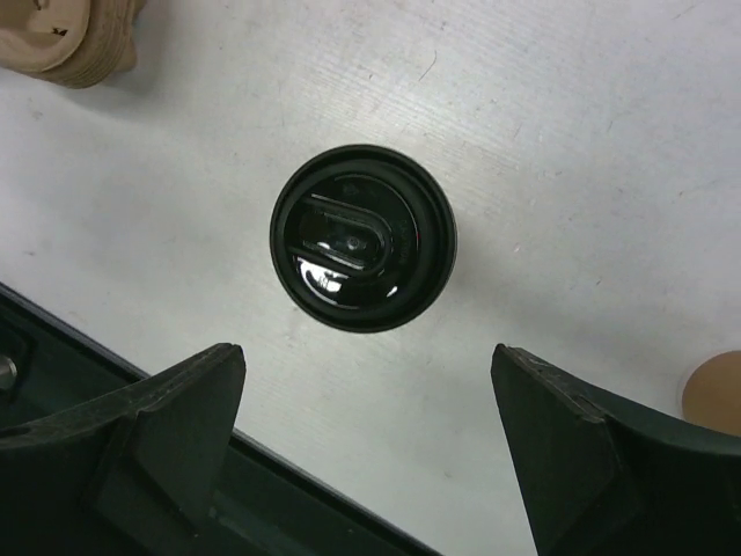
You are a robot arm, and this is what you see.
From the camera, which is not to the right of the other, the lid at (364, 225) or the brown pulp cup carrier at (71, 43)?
the brown pulp cup carrier
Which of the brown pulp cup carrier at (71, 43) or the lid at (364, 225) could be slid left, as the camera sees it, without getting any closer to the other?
the brown pulp cup carrier
